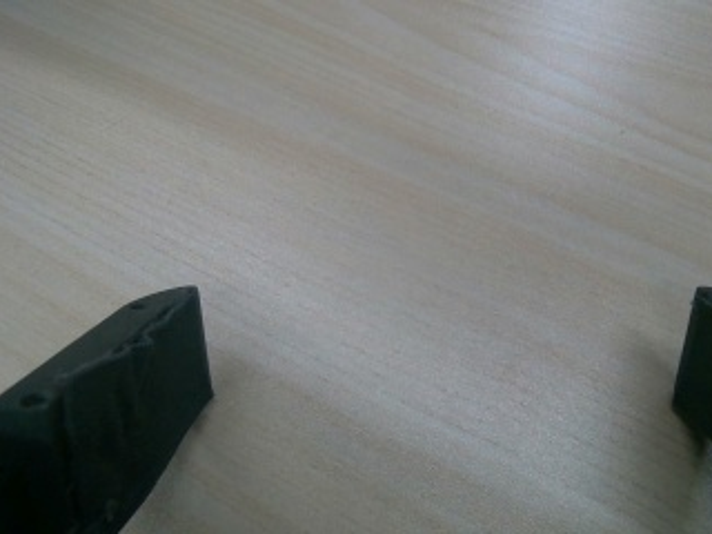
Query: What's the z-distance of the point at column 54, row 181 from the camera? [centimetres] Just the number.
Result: 13.4
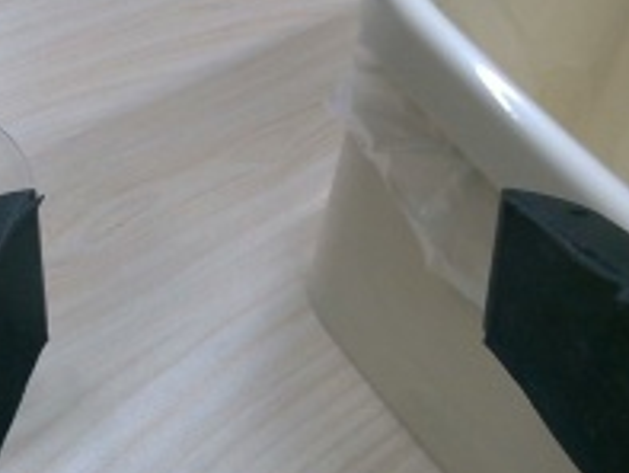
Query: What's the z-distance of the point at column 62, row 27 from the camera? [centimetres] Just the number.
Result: 33.2
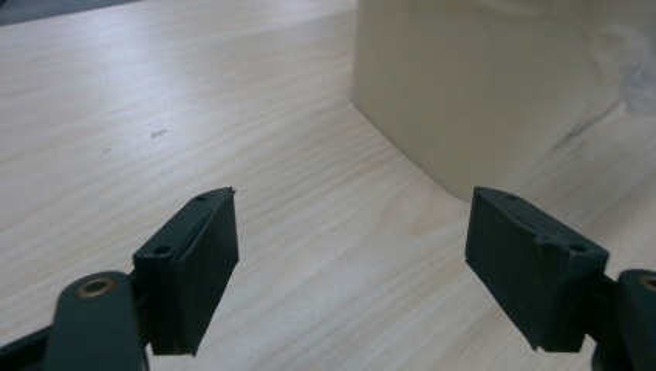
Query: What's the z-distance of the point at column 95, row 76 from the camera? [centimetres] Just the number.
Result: 26.0
